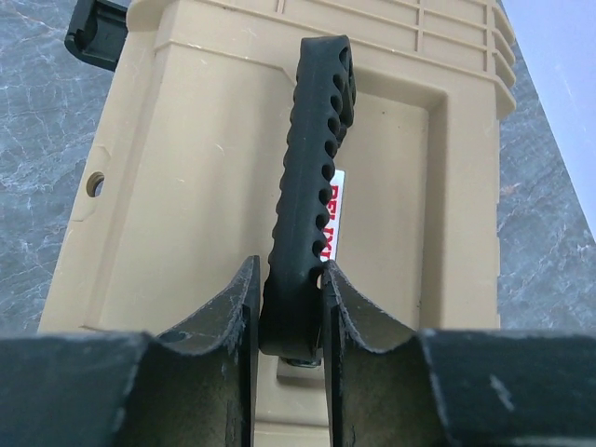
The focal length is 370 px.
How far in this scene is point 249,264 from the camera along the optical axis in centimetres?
13.7

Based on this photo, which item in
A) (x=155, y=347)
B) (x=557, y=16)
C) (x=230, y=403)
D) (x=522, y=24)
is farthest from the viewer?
(x=522, y=24)

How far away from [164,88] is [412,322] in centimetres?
17.3

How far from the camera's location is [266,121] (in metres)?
0.186

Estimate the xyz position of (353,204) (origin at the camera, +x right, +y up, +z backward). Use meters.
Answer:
(0.032, 0.011, -0.204)

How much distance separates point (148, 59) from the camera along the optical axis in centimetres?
21.0

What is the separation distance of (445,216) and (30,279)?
1.201 ft

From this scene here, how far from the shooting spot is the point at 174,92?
0.589 feet

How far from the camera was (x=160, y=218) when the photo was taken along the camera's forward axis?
16.5 centimetres

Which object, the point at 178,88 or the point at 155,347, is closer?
the point at 155,347

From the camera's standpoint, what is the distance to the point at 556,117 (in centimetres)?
52.1

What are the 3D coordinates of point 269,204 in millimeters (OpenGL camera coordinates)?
(-13, 10, -176)

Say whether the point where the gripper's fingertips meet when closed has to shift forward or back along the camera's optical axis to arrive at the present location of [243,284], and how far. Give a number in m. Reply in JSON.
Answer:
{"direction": "back", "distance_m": 0.035}

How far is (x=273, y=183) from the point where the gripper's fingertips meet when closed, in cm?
4.9

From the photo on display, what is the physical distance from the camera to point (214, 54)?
189mm

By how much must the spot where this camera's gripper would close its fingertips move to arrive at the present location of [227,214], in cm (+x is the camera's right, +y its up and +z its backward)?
(-3.0, 2.2, -2.2)

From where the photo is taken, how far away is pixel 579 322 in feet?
1.477

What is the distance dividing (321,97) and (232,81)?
0.062 meters

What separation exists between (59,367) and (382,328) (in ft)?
0.211

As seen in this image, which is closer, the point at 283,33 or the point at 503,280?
the point at 283,33

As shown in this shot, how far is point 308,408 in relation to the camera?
0.523 ft

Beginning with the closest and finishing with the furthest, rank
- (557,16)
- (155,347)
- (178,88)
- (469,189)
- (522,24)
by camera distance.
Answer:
(155,347) → (178,88) → (469,189) → (557,16) → (522,24)

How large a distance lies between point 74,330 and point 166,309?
0.047 metres

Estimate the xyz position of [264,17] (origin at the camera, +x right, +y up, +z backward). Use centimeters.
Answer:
(-1.7, 11.4, -19.8)

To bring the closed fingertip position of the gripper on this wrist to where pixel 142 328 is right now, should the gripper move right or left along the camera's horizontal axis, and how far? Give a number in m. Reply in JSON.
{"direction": "left", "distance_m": 0.064}

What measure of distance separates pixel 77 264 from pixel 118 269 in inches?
1.48

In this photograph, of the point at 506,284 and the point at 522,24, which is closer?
the point at 506,284
